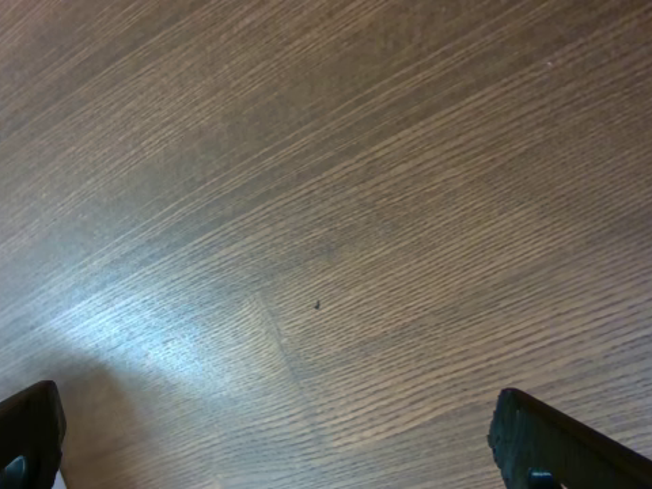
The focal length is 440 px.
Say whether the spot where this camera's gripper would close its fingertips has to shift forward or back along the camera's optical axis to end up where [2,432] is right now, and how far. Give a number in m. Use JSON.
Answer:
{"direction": "back", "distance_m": 0.027}

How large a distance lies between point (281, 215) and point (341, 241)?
3.7 cm

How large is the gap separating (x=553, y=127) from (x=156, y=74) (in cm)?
21.9

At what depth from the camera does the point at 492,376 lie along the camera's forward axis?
0.23m

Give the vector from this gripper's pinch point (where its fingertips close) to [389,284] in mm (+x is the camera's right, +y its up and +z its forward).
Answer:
(42, 13, 141)

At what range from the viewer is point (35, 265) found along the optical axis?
28.5 cm

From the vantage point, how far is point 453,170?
226mm

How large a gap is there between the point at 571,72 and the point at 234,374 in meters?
0.23

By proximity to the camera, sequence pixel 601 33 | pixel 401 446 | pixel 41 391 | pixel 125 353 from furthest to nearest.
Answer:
pixel 125 353
pixel 401 446
pixel 601 33
pixel 41 391

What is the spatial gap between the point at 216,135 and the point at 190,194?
1.52 inches

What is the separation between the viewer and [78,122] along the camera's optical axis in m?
0.27

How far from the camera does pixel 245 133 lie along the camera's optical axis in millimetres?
249

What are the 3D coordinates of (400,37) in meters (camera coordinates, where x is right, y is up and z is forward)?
(0.037, 0.106, 0.229)

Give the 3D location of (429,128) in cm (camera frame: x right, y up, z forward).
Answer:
(5.2, 5.9, 22.8)

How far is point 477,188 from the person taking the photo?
8.83 inches

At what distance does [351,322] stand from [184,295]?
0.10m

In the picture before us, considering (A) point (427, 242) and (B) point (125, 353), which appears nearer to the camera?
(A) point (427, 242)

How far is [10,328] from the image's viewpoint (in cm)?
29.2

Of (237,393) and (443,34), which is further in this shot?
(237,393)

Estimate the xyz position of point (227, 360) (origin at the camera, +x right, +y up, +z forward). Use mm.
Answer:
(-59, -69, 257)

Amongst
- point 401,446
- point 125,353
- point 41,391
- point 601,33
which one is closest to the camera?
point 41,391

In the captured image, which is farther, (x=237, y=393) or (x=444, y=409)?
(x=237, y=393)

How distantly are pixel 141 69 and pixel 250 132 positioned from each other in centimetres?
8.4

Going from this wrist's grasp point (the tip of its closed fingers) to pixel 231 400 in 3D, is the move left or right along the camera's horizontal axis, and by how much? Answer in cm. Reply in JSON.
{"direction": "left", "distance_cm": 4.7}

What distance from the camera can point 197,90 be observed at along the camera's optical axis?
10.00 inches

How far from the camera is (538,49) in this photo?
21.6 cm

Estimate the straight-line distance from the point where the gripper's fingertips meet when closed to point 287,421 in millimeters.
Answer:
170
